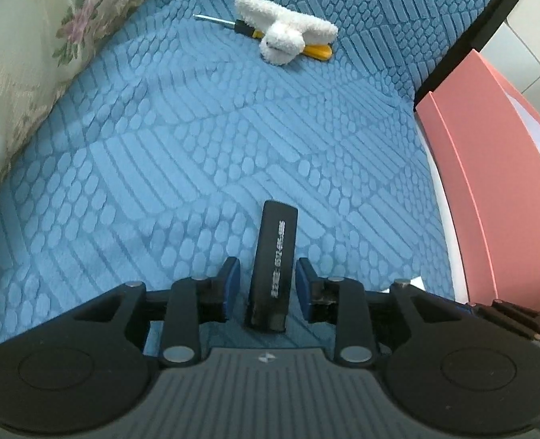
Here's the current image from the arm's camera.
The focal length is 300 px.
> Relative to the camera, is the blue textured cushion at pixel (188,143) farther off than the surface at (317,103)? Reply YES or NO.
NO
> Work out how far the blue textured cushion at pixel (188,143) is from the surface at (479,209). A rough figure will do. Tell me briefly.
Just about 282 mm.
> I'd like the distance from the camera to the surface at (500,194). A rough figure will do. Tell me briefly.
Around 230 mm.
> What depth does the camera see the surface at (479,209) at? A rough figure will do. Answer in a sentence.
That's 256 mm.
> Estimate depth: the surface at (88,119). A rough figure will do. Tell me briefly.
Roughly 174 mm.
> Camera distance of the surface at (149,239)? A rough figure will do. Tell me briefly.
About 162 mm.
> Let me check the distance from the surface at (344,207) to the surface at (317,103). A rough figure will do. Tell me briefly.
~112 mm
